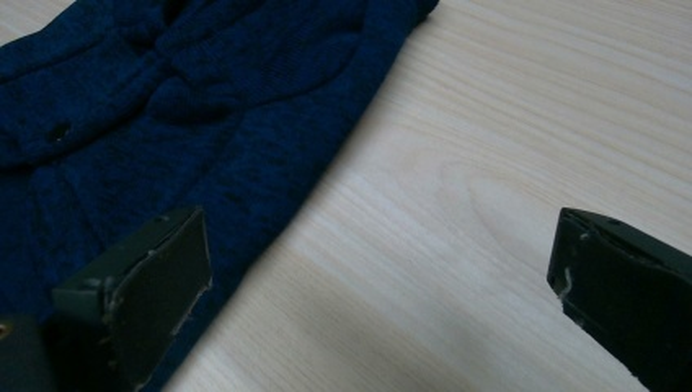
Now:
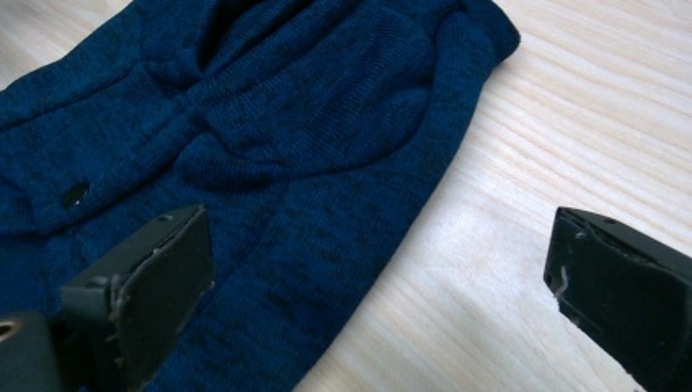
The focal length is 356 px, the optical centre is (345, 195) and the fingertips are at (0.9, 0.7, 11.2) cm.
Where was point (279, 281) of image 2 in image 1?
[236, 184]
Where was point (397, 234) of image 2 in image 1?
[333, 141]
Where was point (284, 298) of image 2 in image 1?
[241, 195]
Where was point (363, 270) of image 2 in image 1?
[304, 169]
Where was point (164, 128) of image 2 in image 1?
[136, 76]
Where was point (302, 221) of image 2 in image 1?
[255, 138]
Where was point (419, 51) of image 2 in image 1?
[351, 2]
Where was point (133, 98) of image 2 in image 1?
[108, 58]
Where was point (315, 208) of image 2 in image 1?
[265, 127]
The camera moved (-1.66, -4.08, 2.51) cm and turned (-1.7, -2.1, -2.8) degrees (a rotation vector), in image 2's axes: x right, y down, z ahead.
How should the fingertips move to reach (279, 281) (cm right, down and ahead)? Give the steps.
Match in image 1: (236, 184)
Lens distortion: small
With the camera's turn undone = (236, 184) rotated by (1.7, 2.1, 2.8) degrees = (251, 169)
Shift in y = 169 - 281 = -112 px
Pixels from centre = 169 - 195 = -26 px
Depth = (focal length × move down - pixels from centre × move ahead) / shift = (356 × (-4.08) - (-26) × 2.51) / (-112) = (-1452.48 - (-65.26)) / (-112) = -1387.22 / (-112) = 12.4 cm
Right of the camera = (x - centre x) × depth / focal length = (279 - 345) × 12.4 / 356 = -2.3 cm
Down from the camera = (y - centre y) × depth / focal length = (281 - 195) × 12.4 / 356 = 3.0 cm
Offset = (right, down, depth) - fingertips = (-2.3, 3.0, 12.4) - (0.9, 0.7, 11.2) = (-3.2, 2.3, 1.2) cm
Would the fingertips close on that exact spot? no
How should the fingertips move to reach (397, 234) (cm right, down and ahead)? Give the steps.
Match in image 1: (333, 141)
Lens distortion: small
With the camera's turn undone = (333, 141) rotated by (1.7, 2.1, 2.8) degrees = (349, 130)
Shift in y = 130 - 234 = -104 px
Pixels from centre = 130 - 195 = -65 px
Depth = (focal length × move down - pixels from centre × move ahead) / shift = (356 × (-4.08) - (-65) × 2.51) / (-104) = (-1452.48 - (-163.15)) / (-104) = -1289.33 / (-104) = 12.4 cm
Right of the camera = (x - centre x) × depth / focal length = (397 - 345) × 12.4 / 356 = 1.8 cm
Down from the camera = (y - centre y) × depth / focal length = (234 - 195) × 12.4 / 356 = 1.4 cm
Offset = (right, down, depth) - fingertips = (1.8, 1.4, 12.4) - (0.9, 0.7, 11.2) = (0.9, 0.7, 1.2) cm
Would the fingertips close on that exact spot? maybe
